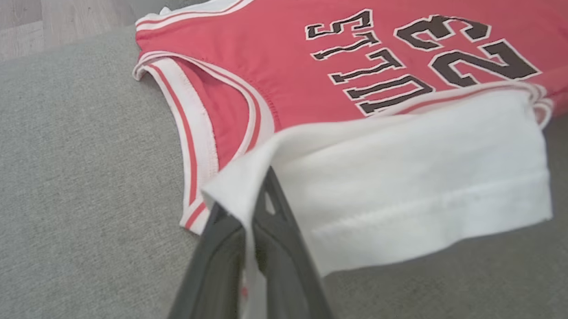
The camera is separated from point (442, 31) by 293 mm.
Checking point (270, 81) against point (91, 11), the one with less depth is point (270, 81).
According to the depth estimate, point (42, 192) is 187 mm from the camera.
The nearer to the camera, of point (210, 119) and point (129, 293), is point (129, 293).
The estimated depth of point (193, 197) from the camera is 187 mm.
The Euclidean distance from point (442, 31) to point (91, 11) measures 1053 mm.
